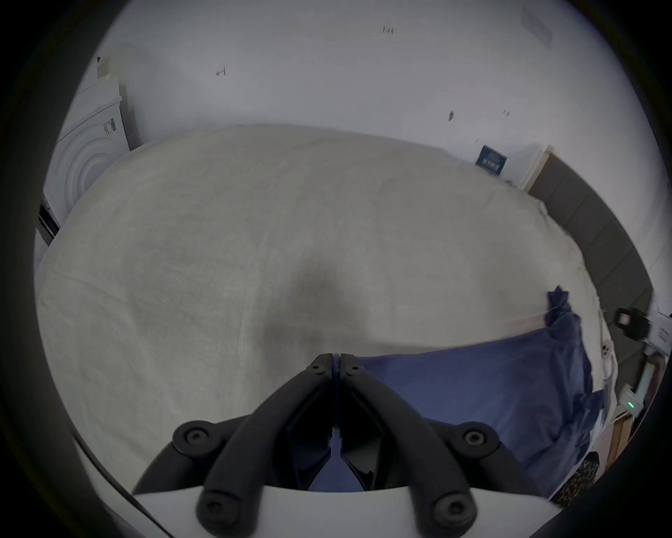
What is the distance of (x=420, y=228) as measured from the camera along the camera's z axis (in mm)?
296

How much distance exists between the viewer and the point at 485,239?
31.9 centimetres

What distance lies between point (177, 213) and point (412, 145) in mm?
776

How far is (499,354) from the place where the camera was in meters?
0.185

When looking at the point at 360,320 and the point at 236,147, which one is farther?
the point at 236,147

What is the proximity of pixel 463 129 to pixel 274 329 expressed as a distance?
1017mm

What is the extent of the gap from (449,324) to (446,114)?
87.4 centimetres

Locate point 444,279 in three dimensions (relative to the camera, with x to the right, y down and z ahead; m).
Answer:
(0.146, 0.013, 0.243)

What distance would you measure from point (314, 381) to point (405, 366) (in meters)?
0.126

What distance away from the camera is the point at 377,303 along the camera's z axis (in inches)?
8.25

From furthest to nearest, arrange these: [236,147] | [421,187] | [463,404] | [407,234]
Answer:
[236,147]
[421,187]
[407,234]
[463,404]

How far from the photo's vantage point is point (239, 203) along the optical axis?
0.274 meters

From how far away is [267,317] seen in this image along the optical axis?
18.4 centimetres

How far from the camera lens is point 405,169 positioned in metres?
0.438

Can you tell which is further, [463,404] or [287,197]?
[287,197]

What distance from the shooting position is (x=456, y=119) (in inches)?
23.10

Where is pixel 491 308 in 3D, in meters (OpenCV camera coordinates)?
(0.225, 0.057, 0.227)

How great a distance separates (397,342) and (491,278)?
213 millimetres

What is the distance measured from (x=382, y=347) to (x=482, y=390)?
137 mm

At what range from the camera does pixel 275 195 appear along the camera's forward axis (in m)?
0.295

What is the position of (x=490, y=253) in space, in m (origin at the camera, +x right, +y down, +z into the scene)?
(0.286, -0.031, 0.297)

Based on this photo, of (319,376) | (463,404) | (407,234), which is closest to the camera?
(319,376)

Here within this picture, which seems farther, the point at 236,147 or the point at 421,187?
the point at 236,147
